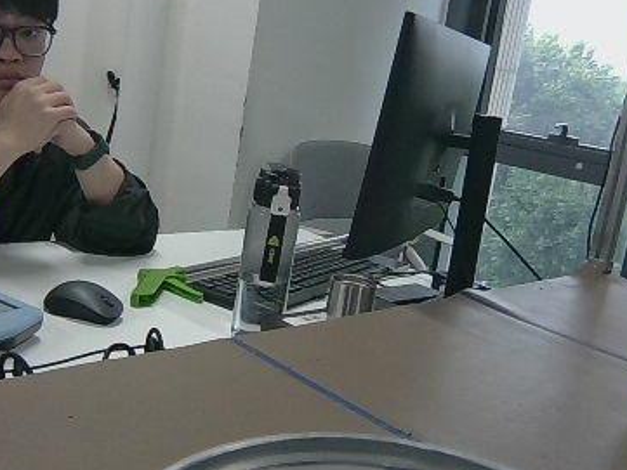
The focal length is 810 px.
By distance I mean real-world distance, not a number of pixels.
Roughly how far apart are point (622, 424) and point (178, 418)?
1.324 ft

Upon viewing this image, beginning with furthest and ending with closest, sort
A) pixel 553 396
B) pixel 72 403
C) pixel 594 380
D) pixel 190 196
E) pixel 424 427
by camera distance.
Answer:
pixel 190 196, pixel 594 380, pixel 553 396, pixel 424 427, pixel 72 403

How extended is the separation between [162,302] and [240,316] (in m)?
0.155

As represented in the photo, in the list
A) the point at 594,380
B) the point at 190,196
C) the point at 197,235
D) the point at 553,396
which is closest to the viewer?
the point at 553,396

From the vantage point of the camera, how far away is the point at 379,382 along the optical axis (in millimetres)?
738

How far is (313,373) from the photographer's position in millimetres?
735

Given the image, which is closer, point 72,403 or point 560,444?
point 72,403

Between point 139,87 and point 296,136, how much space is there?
0.539 meters

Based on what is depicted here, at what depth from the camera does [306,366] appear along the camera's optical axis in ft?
2.446

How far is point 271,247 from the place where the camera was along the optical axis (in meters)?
1.036

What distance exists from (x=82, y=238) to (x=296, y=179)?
474mm

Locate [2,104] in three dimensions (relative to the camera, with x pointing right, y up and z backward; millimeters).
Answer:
(-443, 186, -1139)

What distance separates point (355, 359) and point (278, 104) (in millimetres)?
1821

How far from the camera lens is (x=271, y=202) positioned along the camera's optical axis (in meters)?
1.027

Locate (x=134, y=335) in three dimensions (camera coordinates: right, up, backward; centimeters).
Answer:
(-22.9, -12.9, -103.0)

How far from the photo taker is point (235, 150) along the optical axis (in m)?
2.463

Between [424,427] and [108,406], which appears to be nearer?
[108,406]

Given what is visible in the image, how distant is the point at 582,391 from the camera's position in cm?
80.4

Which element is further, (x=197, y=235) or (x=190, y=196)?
(x=190, y=196)

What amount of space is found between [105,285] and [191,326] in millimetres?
190

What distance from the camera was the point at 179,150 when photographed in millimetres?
2613

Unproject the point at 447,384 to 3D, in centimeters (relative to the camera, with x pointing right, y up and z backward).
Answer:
(12.5, -14.0, -76.1)

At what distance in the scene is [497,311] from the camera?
1.042 m
